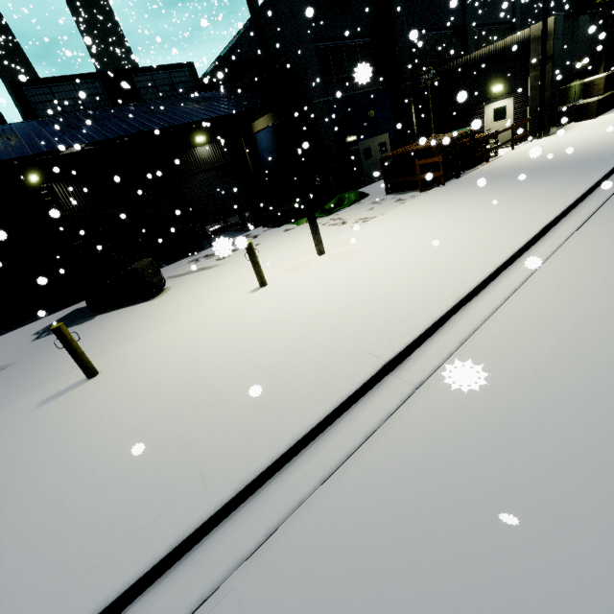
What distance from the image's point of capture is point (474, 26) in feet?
76.9

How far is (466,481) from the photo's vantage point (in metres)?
2.65

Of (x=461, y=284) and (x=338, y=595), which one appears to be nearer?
(x=338, y=595)

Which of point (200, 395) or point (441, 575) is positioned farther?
point (200, 395)

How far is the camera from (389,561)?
2303 millimetres

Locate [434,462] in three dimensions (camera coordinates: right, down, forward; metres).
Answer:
(1.19, 1.46, 2.87)

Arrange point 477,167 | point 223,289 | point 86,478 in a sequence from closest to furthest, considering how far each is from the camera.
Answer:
point 86,478
point 223,289
point 477,167

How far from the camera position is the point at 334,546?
249cm

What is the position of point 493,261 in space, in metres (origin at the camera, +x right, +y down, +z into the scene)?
(3.28, -0.80, 5.40)

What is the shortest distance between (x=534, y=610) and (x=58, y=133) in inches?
763

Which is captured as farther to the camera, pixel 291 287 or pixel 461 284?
pixel 291 287

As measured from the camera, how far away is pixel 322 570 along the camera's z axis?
2373mm

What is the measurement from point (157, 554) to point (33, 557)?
1.39m

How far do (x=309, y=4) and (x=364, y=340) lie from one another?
62.7 feet

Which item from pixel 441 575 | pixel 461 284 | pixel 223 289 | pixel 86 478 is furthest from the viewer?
pixel 223 289

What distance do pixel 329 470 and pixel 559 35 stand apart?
21663 mm

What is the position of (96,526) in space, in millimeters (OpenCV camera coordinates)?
(-2039, 2123, 2973)

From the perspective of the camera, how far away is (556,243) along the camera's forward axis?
19.1 feet

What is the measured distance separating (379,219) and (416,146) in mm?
5679

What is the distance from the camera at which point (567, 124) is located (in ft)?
57.4

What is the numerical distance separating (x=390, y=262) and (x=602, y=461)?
490cm

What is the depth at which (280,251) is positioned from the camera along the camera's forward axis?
1106 cm

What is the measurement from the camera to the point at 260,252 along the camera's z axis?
11812 mm
